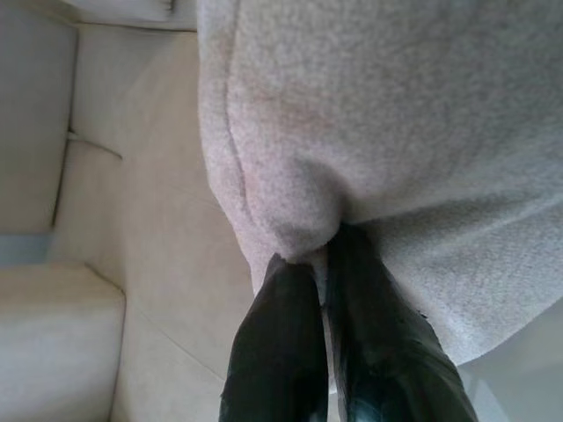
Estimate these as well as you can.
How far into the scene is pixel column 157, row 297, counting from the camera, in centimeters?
72.8 cm
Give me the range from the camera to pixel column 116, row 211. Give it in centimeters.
80.8 cm
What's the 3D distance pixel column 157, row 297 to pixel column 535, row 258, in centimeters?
73.7 cm
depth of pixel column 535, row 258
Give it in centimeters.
8.5 cm
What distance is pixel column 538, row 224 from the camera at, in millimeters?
78 mm
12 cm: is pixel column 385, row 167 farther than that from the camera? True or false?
false
